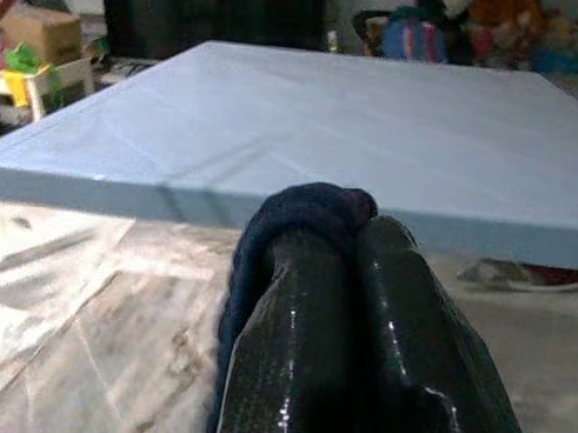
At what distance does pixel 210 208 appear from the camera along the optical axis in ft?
1.399

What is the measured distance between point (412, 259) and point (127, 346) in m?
1.232

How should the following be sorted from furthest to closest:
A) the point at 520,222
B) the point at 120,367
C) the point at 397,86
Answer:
the point at 120,367
the point at 397,86
the point at 520,222

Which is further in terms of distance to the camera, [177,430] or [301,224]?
[177,430]

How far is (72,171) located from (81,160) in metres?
0.016

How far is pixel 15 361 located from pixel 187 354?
0.395 m

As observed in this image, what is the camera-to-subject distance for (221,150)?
0.490m

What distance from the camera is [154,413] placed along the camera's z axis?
103.2 cm

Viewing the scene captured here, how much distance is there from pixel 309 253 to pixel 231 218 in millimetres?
353

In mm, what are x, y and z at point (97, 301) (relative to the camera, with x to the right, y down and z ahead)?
(-525, 234, 1326)

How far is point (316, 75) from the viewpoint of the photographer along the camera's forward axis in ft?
2.853

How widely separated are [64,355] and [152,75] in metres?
0.747

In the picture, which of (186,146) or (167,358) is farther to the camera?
(167,358)

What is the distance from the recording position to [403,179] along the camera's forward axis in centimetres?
45.0

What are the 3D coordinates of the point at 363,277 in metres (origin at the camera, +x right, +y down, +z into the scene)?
(0.012, 0.010, 0.076)

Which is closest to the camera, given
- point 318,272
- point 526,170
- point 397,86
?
point 318,272

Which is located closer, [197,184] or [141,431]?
[197,184]

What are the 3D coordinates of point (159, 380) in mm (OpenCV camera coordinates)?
(-298, 378, 1108)

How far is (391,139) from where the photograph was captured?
54.7 centimetres

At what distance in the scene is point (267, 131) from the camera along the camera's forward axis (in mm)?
550

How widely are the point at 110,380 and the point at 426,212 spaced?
954 millimetres

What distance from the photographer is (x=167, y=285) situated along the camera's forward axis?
4.579ft

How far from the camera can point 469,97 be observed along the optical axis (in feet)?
2.724
